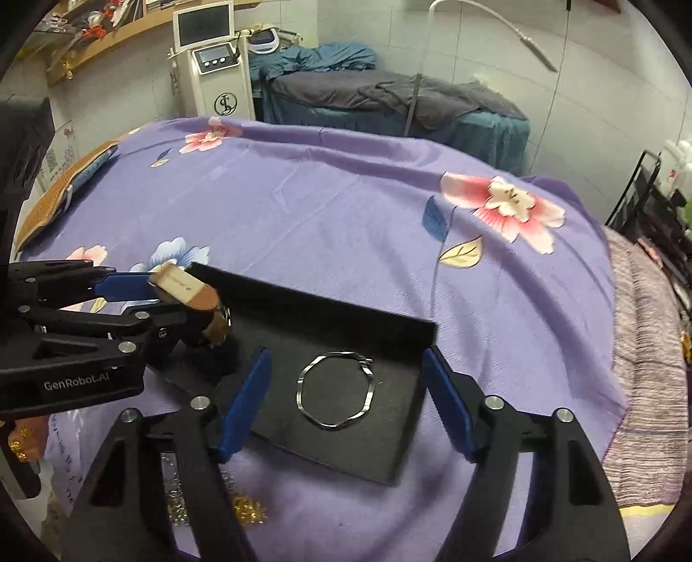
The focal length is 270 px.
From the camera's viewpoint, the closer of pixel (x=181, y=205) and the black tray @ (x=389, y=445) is the black tray @ (x=389, y=445).
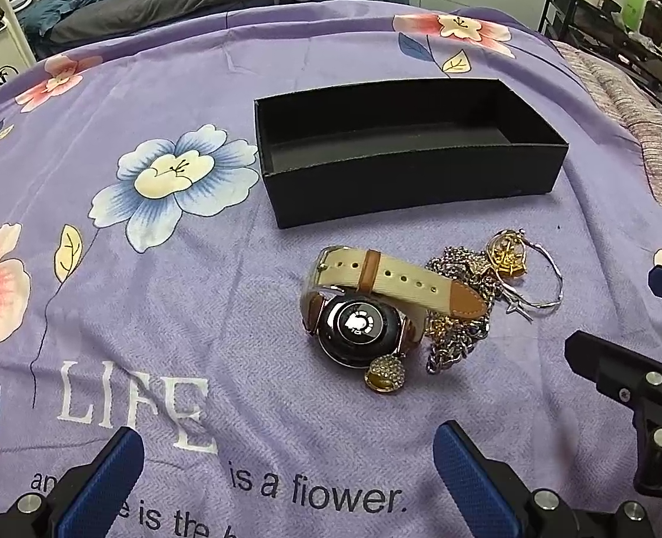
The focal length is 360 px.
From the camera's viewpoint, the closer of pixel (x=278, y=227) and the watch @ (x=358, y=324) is the watch @ (x=358, y=324).
